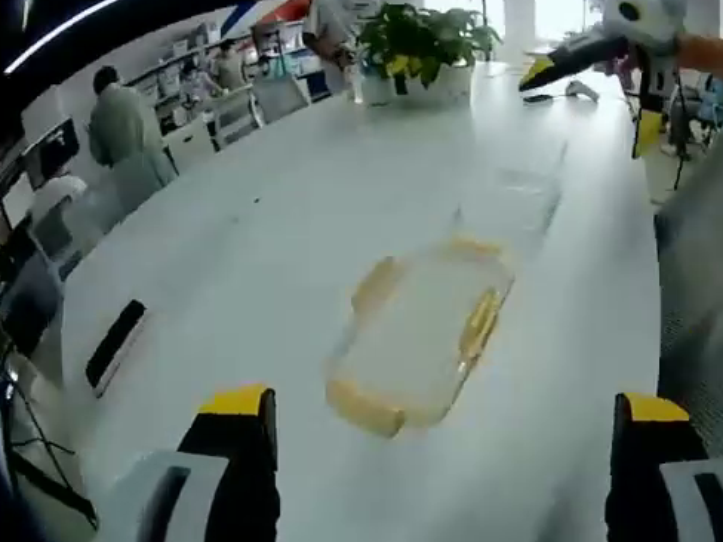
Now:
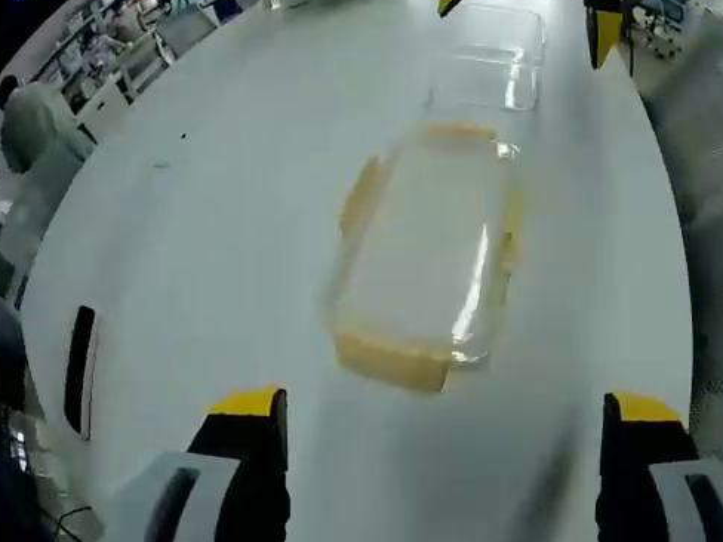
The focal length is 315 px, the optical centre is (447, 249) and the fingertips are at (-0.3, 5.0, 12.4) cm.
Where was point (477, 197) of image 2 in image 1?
[470, 299]
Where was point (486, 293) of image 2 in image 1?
[456, 372]
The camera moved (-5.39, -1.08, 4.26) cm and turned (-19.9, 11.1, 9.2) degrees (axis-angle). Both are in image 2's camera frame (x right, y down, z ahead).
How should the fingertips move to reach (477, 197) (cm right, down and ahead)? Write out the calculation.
Same point in image 1: (470, 299)
Lens distortion: small
Corrected for the turn = (470, 299) rotated by (19.9, -11.1, -9.2) degrees = (407, 189)
Parallax in x = 407 - 477 = -70 px
Pixels from centre = 407 - 447 = -40 px
Depth = (focal length × move right - pixels from centre × move ahead) / parallax = (315 × (-5.39) - (-40) × 4.26) / (-70) = (-1697.85 - (-170.4)) / (-70) = -1527.45 / (-70) = 21.8 cm
Right of the camera = (x - centre x) × depth / focal length = (477 - 447) × 21.8 / 315 = 2.1 cm
Down from the camera = (y - centre y) × depth / focal length = (197 - 249) × 21.8 / 315 = -3.6 cm
Offset = (right, down, depth) - fingertips = (2.1, -3.6, 21.8) - (-0.3, 5.0, 12.4) = (2.4, -8.6, 9.4) cm
Between the fingers? no
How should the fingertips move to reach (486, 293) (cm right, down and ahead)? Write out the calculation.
Same point in image 1: (456, 372)
Lens distortion: small
Corrected for the turn = (456, 372) rotated by (19.9, -11.1, -9.2) degrees = (406, 260)
Parallax in x = 406 - 486 = -80 px
Pixels from centre = 406 - 447 = -41 px
Depth = (focal length × move right - pixels from centre × move ahead) / parallax = (315 × (-5.39) - (-41) × 4.26) / (-80) = (-1697.85 - (-174.66)) / (-80) = -1523.19 / (-80) = 19.0 cm
Right of the camera = (x - centre x) × depth / focal length = (486 - 447) × 19.0 / 315 = 2.4 cm
Down from the camera = (y - centre y) × depth / focal length = (293 - 249) × 19.0 / 315 = 2.7 cm
Offset = (right, down, depth) - fingertips = (2.4, 2.7, 19.0) - (-0.3, 5.0, 12.4) = (2.7, -2.3, 6.6) cm
Between the fingers? no
